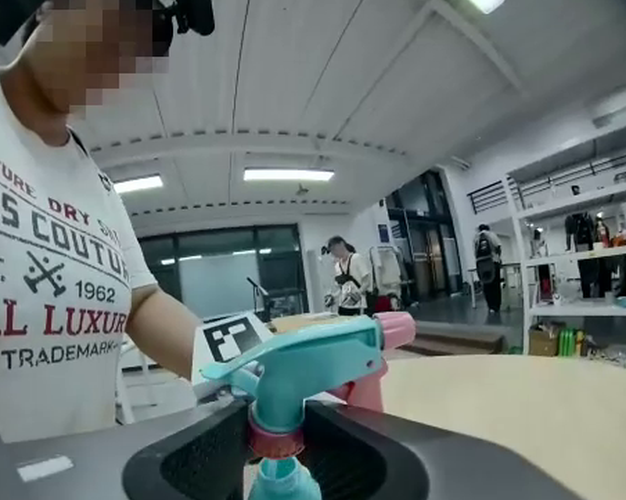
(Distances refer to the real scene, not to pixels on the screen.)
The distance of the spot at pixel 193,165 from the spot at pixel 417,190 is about 18.3 feet.
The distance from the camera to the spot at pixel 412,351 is 8.7 feet.
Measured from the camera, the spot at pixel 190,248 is 12.4 feet away.
